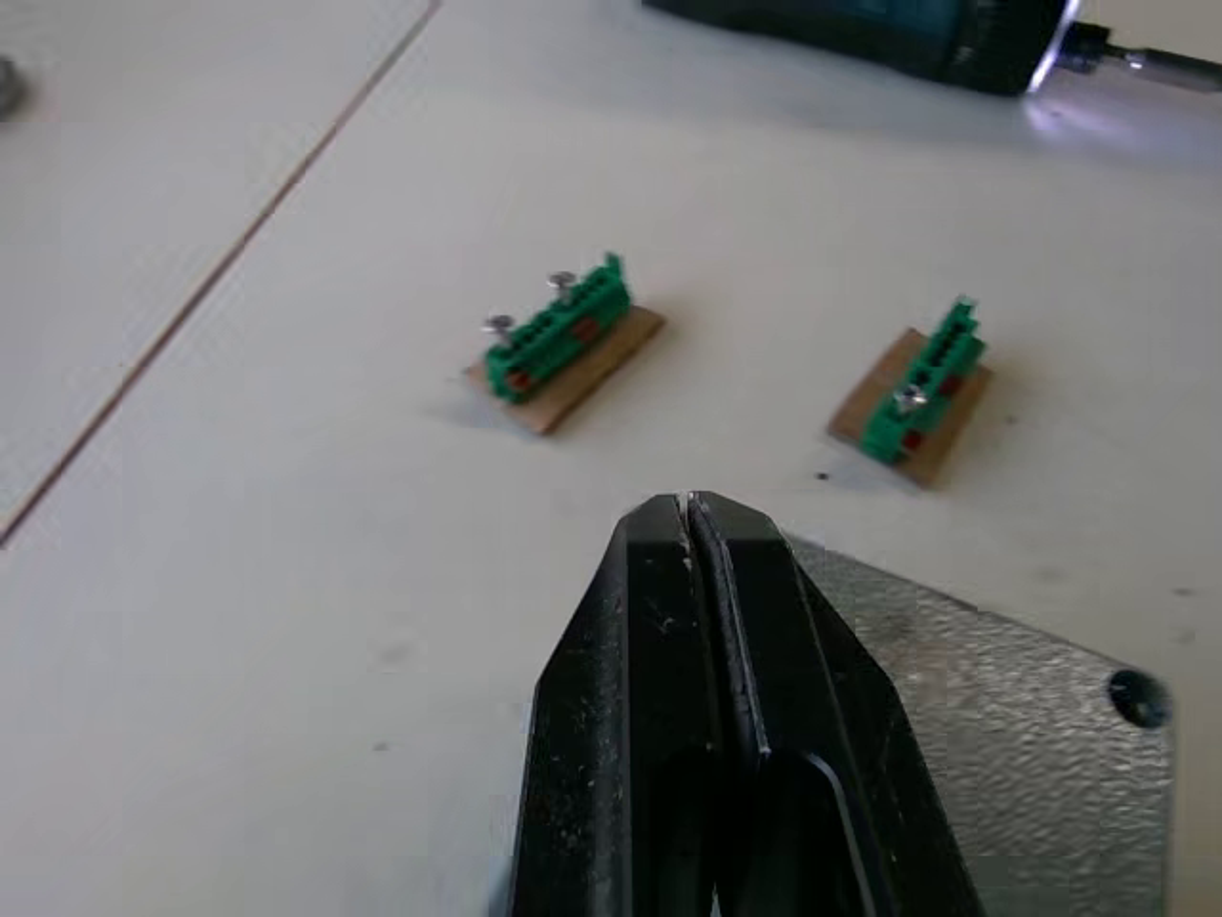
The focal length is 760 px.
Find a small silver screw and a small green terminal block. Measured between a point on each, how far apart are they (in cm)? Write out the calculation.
Small silver screw: pixel (499, 325), depth ≈ 18.0 cm
Small green terminal block: pixel (909, 411), depth ≈ 17.4 cm
Offset across the image ≈ 9.8 cm
Depth offset = 18.0 − 17.4 = 0.6 cm
Total distance = √(offset across the image² + depth offset²) = √(9.8² + 0.6²) = 9.8 cm
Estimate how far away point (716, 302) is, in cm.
21.8
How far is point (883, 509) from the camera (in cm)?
17.9
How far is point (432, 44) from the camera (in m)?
0.302
